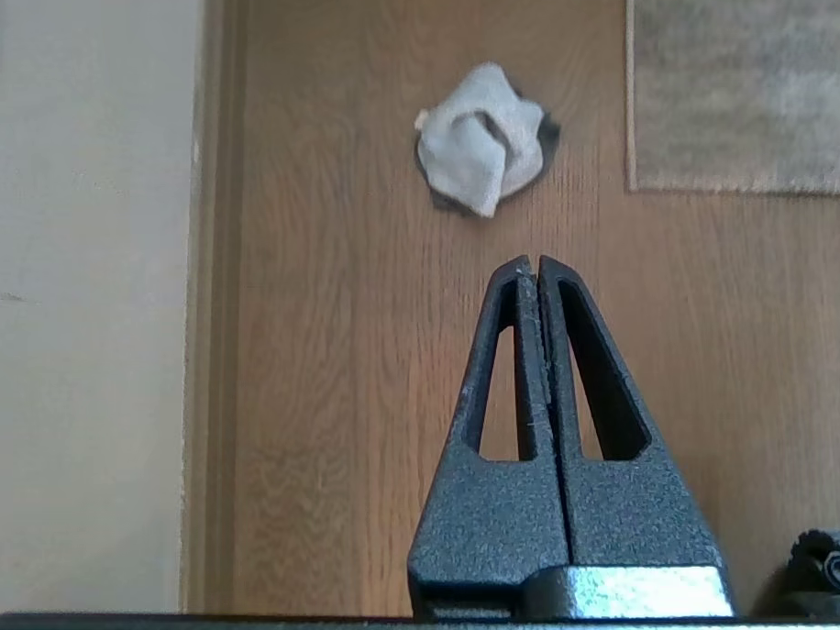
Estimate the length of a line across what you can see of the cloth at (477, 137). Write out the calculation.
Actual size ≈ 11.1 cm
Edge pixels: (445, 101), (522, 188)
Size in pixels = sqrt((522 - 445)^2 + (188 - 101)^2) = 116 px
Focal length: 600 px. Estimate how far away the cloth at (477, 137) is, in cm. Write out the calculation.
Distance = focal length * actual size / size in pixels = 600 * 11.1 / 116 = 57.4 cm
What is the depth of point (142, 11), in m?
0.453
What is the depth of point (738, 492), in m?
0.614
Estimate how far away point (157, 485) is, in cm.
49.8
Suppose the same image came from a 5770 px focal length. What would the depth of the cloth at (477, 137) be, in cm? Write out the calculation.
Distance = focal length * actual size / size in pixels = 5770 * 11.1 / 116 = 552.1 cm
